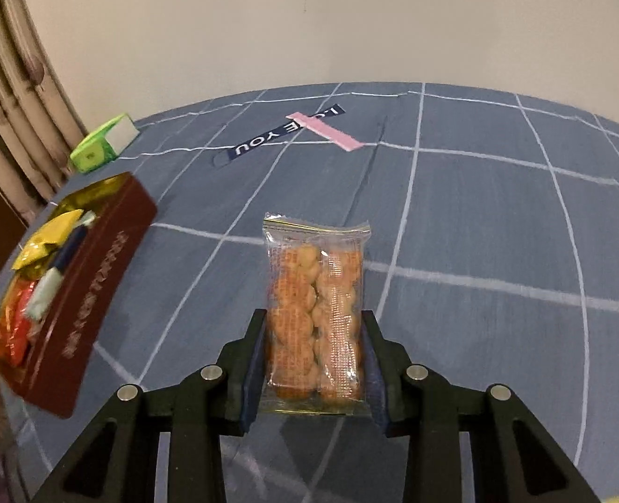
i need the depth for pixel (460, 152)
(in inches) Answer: 8.1
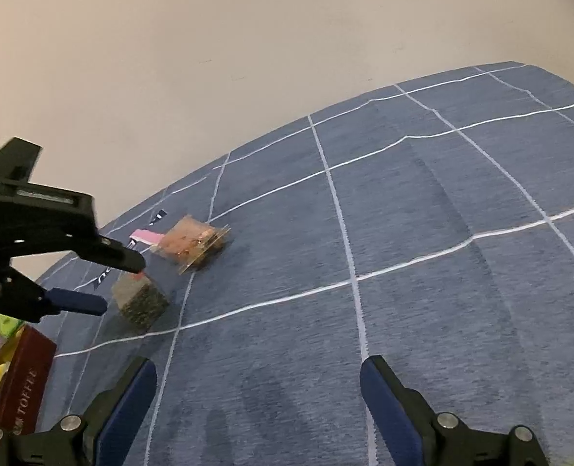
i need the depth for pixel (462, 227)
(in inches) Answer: 5.8
